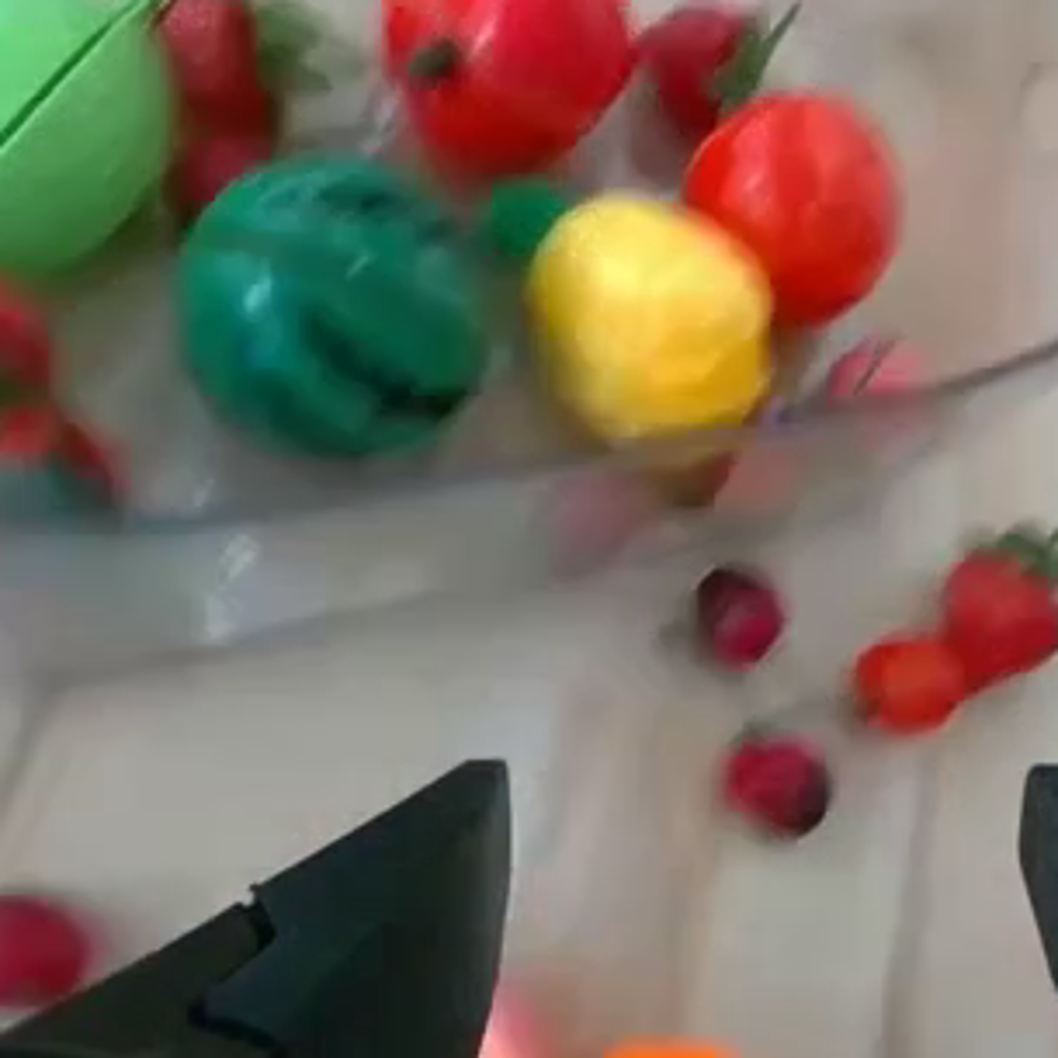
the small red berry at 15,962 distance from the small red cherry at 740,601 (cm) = 15.6
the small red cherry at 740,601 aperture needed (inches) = 0.8
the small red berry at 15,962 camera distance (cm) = 19.0
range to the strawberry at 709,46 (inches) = 11.1
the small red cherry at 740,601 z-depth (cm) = 25.4
